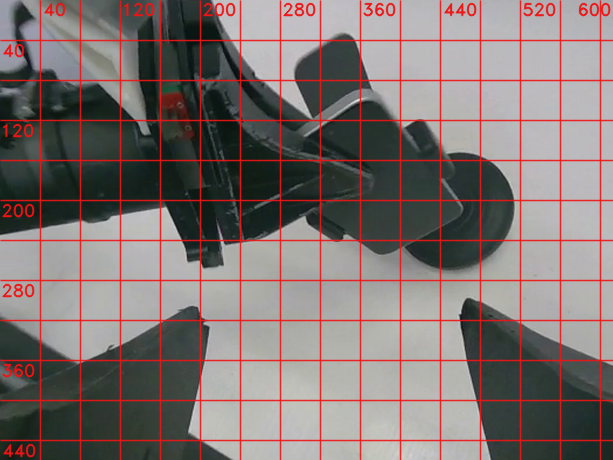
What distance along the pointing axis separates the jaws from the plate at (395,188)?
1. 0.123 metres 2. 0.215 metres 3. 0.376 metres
1
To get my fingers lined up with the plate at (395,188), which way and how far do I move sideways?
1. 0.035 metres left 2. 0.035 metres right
2
